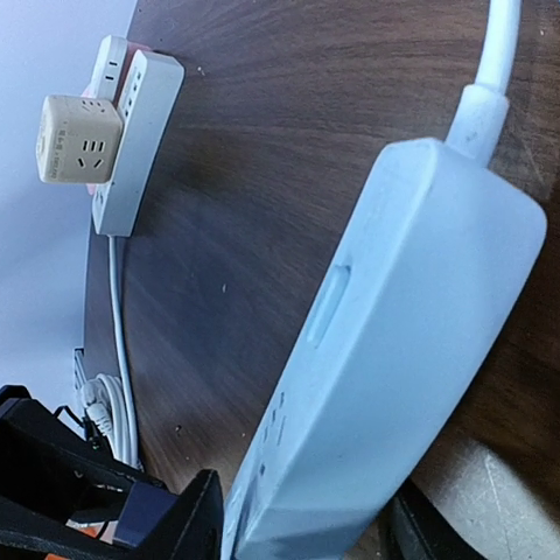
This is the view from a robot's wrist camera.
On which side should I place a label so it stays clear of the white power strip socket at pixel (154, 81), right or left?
right
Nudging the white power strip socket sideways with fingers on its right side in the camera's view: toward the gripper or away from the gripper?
away from the gripper
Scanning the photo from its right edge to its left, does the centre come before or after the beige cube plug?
before
